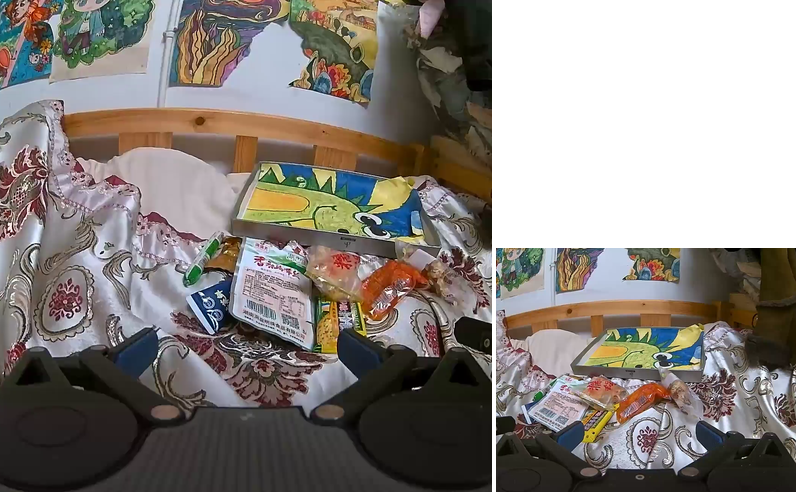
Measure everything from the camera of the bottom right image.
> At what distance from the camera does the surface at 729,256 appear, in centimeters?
Close to 43.4 cm.
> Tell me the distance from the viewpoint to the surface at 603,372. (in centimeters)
It's roughly 43.2 cm from the lens.
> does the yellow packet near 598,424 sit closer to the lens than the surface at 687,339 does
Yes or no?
Yes.
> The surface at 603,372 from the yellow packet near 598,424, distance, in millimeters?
Best guess: 191 mm.
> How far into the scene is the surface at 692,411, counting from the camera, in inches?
I'd say 9.9 in.
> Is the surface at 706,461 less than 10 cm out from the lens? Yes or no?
Yes.
